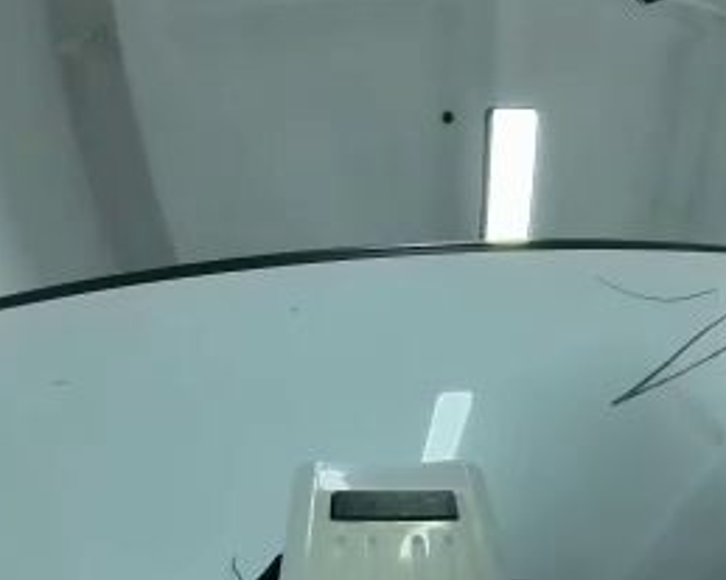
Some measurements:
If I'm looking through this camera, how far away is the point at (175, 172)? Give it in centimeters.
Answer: 173.8 cm
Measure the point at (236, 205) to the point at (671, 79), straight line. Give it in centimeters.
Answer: 213.2 cm
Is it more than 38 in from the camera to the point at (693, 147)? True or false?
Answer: True
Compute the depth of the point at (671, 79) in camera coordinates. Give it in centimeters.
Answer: 176.7 cm
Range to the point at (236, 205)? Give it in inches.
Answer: 71.3 in
